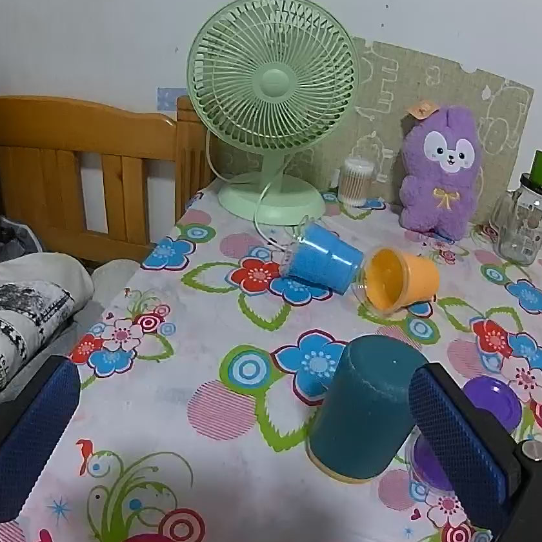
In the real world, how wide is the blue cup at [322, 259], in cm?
7.4 centimetres
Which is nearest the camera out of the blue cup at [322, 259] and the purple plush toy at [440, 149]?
The blue cup
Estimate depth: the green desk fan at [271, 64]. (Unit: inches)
17.1 inches
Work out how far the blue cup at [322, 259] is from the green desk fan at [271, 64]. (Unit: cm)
23.5 centimetres
